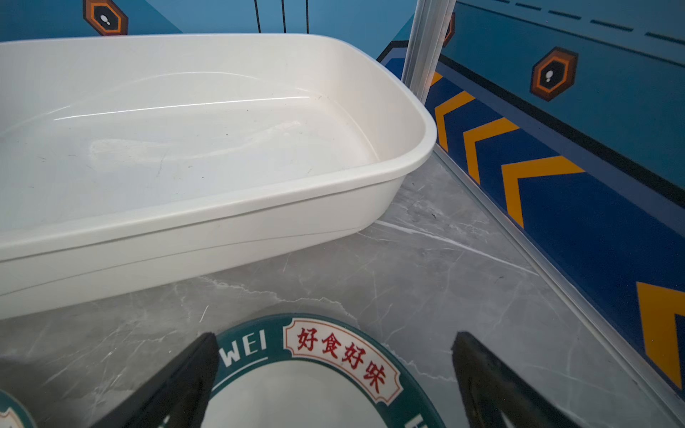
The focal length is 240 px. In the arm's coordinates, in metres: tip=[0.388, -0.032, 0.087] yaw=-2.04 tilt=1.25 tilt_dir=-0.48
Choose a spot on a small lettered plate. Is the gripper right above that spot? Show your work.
Small lettered plate: at (305, 372)
Where the gripper would land: (327, 388)
Error right in the image ~ -0.014 m
Error up in the image ~ 0.008 m
Image right, in the arm's axes = (cos(yaw), sin(yaw)) = (cos(-2.04), sin(-2.04)) = (-0.452, -0.892)
Image up, in the arm's axes = (-sin(yaw), cos(yaw)) = (0.892, -0.452)
Move = error right * image right + error up * image up = -0.014 * (-0.452, -0.892) + 0.008 * (0.892, -0.452) = (0.013, 0.009) m
Target = tip + move = (0.388, -0.032) + (0.013, 0.009) = (0.401, -0.023) m
Length of the move = sqrt(0.013**2 + 0.009**2) = 0.016 m
Lined up (within 0.02 m)? 0.016 < 0.02, so yes
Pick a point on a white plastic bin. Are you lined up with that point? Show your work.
White plastic bin: at (193, 155)
Where the gripper would land: (327, 388)
Error right in the image ~ -0.164 m
Error up in the image ~ 0.217 m
Image right, in the arm's axes = (cos(yaw), sin(yaw)) = (cos(-2.04), sin(-2.04)) = (-0.452, -0.892)
Image up, in the arm's axes = (-sin(yaw), cos(yaw)) = (0.892, -0.452)
Move = error right * image right + error up * image up = -0.164 * (-0.452, -0.892) + 0.217 * (0.892, -0.452) = (0.268, 0.048) m
Target = tip + move = (0.388, -0.032) + (0.268, 0.048) = (0.656, 0.016) m
Length of the move = sqrt(0.268**2 + 0.048**2) = 0.272 m
Lined up (within 0.02 m)? 0.272 >= 0.02, so no
